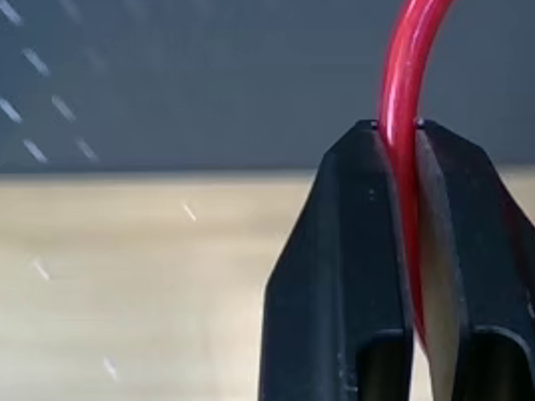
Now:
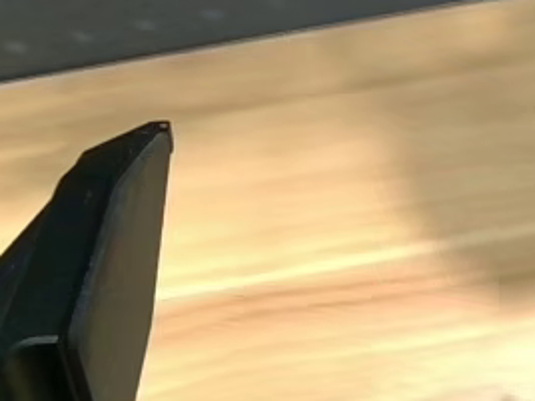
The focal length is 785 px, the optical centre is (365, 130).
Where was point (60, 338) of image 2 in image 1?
on the gripper
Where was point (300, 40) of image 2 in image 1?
out of view
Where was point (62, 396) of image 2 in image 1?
on the gripper
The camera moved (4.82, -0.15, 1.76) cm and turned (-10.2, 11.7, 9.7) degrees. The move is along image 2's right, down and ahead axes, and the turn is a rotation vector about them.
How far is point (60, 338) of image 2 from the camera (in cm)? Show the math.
Match in image 1: it moves with the camera, so can't triangulate
Depth ~ 8.1 cm
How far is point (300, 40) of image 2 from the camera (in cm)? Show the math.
Match in image 1: out of view, so can't triangulate
Depth ~ 27.2 cm
